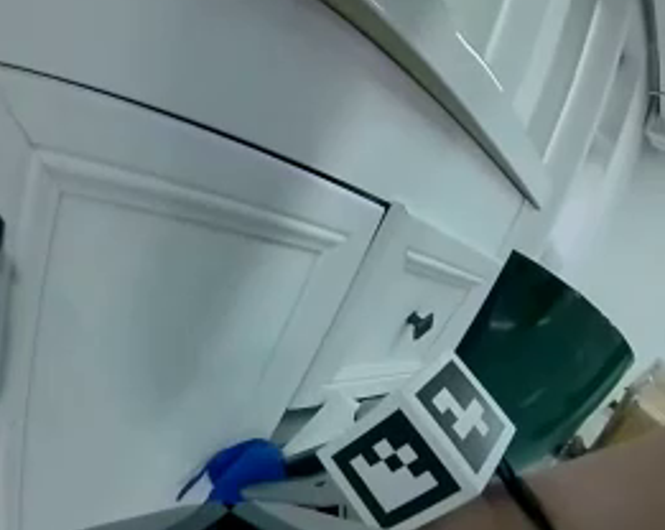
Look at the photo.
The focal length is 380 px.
shallower of pixel (258, 416) and pixel (510, 248): pixel (258, 416)
which farther pixel (322, 215) or pixel (546, 284): pixel (546, 284)
closer to camera (pixel (210, 212) vs pixel (482, 189)): pixel (210, 212)
depth of pixel (284, 378): 342 mm
Euclidean distance pixel (322, 215) to pixel (510, 248): 424 mm
dist pixel (284, 378) to pixel (546, 284): 587 mm
